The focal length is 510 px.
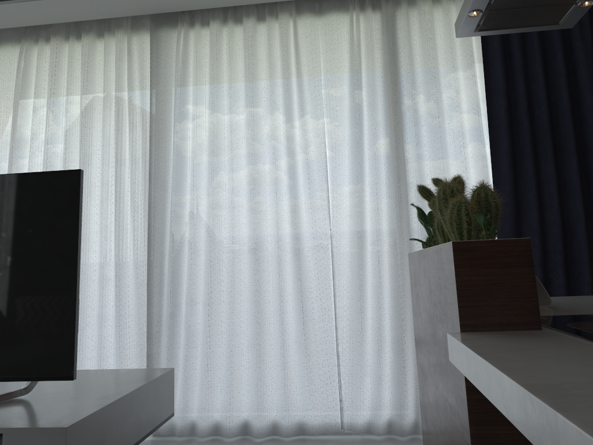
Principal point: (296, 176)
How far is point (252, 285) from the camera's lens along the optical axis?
9.69 feet

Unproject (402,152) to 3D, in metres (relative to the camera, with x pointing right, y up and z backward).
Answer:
(0.62, 0.14, -3.00)

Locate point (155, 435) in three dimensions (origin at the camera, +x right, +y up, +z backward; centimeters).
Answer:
(-81, -149, -295)

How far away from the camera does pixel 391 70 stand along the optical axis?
3062 millimetres

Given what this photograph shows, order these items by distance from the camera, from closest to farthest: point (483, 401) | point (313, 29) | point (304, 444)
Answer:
point (483, 401) < point (304, 444) < point (313, 29)

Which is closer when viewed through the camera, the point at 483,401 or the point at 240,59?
the point at 483,401

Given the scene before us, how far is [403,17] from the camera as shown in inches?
124

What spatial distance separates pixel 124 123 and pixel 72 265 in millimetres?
1712

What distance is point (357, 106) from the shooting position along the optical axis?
302 centimetres

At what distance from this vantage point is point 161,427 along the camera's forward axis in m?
2.89

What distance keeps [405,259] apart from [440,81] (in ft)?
3.56

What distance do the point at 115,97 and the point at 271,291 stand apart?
1.57 metres

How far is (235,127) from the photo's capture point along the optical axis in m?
3.16

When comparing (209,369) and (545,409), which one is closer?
(545,409)

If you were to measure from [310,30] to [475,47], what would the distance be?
1.01 meters

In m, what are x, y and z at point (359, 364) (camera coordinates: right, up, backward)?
(0.34, -1.03, -2.81)

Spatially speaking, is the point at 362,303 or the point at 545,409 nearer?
the point at 545,409

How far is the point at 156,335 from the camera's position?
3.01 meters

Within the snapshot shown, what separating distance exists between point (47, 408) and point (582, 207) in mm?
2645

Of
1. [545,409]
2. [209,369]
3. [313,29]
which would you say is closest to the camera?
[545,409]

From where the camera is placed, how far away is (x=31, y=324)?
1715 millimetres

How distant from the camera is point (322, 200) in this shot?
3014mm

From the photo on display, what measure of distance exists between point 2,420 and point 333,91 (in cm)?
230
